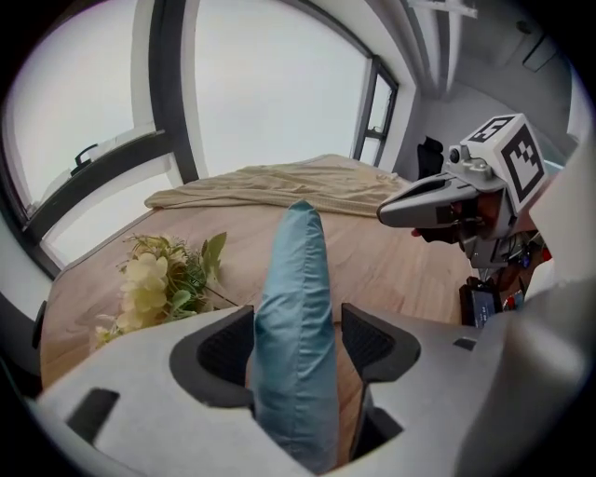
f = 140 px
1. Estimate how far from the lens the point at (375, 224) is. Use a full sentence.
The point at (375, 224) has a depth from the camera of 27.9cm.
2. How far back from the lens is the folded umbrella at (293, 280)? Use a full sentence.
The folded umbrella at (293, 280) has a depth from the camera of 11.2cm.
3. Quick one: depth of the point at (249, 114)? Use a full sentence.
The distance between the lens and the point at (249, 114) is 58.7cm.
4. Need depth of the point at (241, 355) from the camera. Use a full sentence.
The estimated depth of the point at (241, 355) from the camera is 6.4cm.
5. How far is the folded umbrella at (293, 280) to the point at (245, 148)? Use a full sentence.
As the crow flies, the folded umbrella at (293, 280) to the point at (245, 148) is 85.2cm.
